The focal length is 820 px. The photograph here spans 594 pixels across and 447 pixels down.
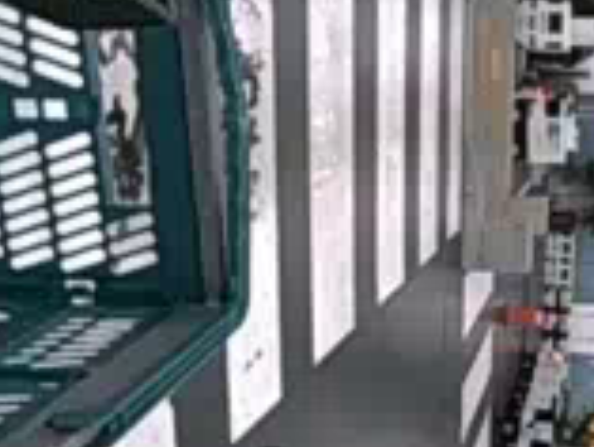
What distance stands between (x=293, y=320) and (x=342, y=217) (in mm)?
640

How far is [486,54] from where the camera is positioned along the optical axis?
22.048ft

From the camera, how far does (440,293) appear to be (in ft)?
18.586

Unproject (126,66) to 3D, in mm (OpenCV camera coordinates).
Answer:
(-364, -348, 1967)

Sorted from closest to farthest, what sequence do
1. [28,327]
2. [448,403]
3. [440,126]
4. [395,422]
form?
[28,327]
[395,422]
[440,126]
[448,403]

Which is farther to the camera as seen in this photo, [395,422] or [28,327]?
[395,422]

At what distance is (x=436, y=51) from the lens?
517.5 cm

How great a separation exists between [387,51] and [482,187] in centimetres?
278.0

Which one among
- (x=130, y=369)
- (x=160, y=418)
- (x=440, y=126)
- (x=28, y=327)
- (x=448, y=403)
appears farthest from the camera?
(x=448, y=403)

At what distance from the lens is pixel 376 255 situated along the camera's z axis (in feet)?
13.286

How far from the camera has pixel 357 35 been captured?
11.756ft

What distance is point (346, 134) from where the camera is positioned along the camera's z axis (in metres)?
3.494

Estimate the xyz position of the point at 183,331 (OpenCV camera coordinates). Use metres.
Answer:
(-0.047, 0.047, 0.375)

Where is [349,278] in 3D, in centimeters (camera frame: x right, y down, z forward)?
(24.0, 24.1, 362.3)

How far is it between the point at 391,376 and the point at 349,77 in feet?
5.755

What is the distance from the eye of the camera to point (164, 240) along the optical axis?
399mm

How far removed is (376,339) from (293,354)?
1.161 metres

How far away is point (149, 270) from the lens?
0.415 metres

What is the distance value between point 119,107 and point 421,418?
3.804 meters

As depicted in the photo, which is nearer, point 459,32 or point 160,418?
point 160,418

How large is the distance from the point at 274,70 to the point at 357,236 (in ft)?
3.785

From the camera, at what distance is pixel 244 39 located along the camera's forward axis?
2.535 metres

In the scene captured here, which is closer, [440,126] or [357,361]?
[357,361]
